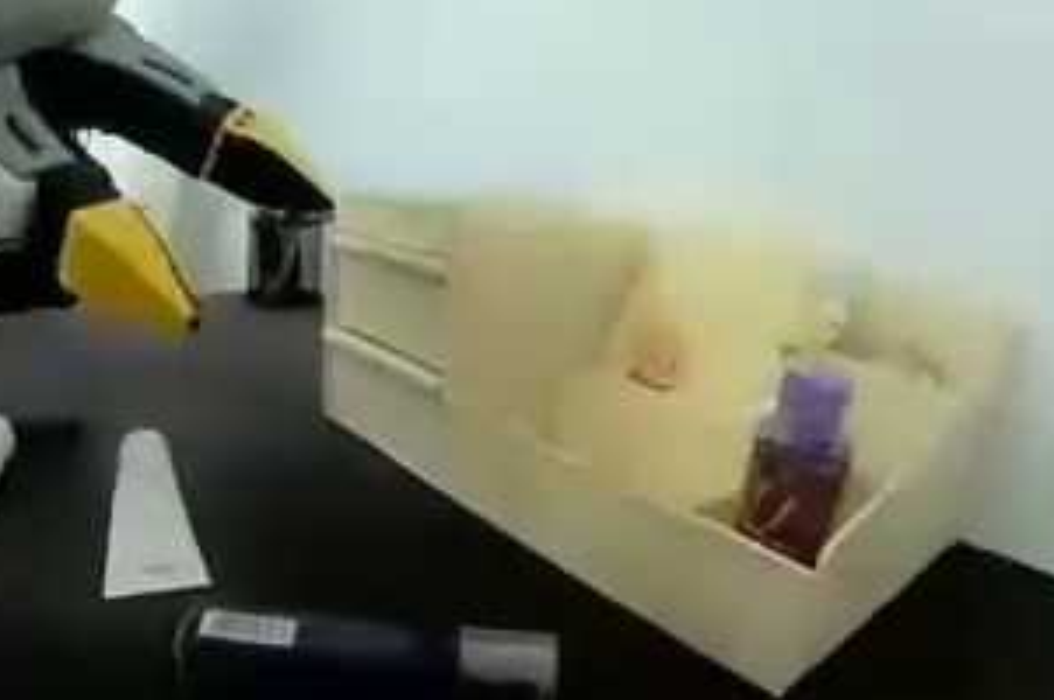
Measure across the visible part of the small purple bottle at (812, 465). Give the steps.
True size ≈ 3.8 cm
Edge pixels: (751, 448), (849, 475)
Apparent size = sqrt((849 - 751)^2 + (475 - 448)^2) = 102 px
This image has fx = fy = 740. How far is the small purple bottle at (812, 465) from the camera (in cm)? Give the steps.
Depth = focal length * true size / apparent size = 740 * 3.8 / 102 = 27.6 cm
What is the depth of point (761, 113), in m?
0.454
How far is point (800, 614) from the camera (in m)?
0.238
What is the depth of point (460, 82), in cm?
64.4
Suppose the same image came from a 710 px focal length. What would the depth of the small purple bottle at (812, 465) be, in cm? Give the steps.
Depth = focal length * true size / apparent size = 710 * 3.8 / 102 = 26.5 cm
